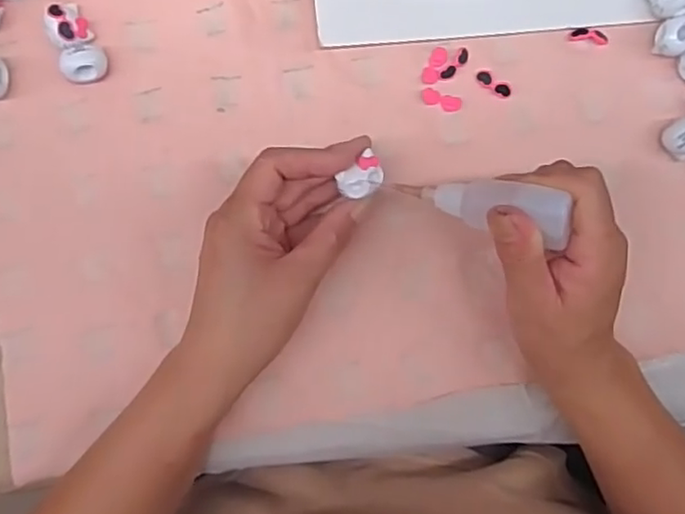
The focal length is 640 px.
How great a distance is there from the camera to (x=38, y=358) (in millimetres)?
386

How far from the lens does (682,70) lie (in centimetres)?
37.6

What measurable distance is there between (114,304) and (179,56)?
15.3 centimetres

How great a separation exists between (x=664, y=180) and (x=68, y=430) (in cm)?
38.3

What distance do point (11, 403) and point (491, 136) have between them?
322 mm

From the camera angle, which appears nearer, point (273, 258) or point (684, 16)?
point (273, 258)

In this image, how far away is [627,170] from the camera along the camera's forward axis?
0.38 metres

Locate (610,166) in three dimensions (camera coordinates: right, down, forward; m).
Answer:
(0.163, -0.056, 0.380)

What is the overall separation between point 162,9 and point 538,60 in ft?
0.77

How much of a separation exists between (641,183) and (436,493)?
0.21 metres

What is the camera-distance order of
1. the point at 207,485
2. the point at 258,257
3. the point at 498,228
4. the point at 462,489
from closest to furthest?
the point at 498,228 → the point at 258,257 → the point at 462,489 → the point at 207,485

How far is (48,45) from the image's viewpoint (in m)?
0.37

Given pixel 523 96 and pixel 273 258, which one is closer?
pixel 273 258

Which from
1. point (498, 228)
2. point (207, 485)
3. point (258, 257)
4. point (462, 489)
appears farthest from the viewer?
point (207, 485)

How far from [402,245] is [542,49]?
149 millimetres

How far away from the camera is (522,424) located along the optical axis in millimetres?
392

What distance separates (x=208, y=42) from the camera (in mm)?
381

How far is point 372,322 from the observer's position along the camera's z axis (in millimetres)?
385

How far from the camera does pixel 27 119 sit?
0.38 metres

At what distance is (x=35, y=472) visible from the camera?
0.39 metres

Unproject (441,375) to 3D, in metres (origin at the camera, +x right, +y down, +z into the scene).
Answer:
(0.060, 0.068, 0.389)

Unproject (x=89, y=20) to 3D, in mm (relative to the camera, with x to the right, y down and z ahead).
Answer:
(-154, -145, 380)
